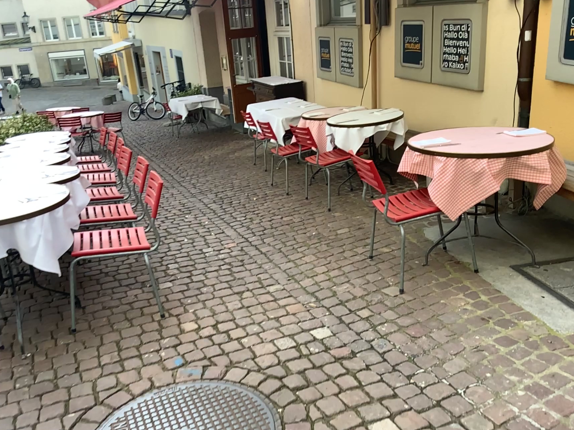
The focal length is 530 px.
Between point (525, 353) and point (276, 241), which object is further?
point (276, 241)

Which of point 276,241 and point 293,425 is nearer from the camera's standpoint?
point 293,425

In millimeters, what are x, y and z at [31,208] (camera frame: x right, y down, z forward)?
(-1265, -30, 2615)

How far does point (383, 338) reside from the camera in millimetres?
2571

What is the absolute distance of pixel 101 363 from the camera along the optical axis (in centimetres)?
254

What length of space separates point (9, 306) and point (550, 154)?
10.7ft

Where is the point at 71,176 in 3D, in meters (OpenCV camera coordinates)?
(-1.44, -0.26, 3.54)

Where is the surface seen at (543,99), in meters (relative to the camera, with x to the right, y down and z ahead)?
(1.84, -0.83, 3.83)

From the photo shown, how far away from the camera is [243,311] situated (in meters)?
2.99

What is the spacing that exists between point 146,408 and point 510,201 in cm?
312

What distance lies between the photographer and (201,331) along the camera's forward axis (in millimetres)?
2796

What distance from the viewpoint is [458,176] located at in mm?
2893

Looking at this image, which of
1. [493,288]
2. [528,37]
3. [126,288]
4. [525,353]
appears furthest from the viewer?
[528,37]

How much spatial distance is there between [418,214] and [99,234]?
6.11 feet

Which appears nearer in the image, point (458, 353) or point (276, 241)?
point (458, 353)

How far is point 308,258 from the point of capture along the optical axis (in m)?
3.67

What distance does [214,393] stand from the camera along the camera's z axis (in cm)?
225

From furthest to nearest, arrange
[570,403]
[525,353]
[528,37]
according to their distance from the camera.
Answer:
[528,37] > [525,353] > [570,403]

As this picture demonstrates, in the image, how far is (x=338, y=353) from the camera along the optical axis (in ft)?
8.13

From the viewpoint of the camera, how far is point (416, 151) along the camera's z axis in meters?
3.10

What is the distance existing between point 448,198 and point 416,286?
0.53m

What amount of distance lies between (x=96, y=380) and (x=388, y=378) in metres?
1.30

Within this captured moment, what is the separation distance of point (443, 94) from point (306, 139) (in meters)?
1.35
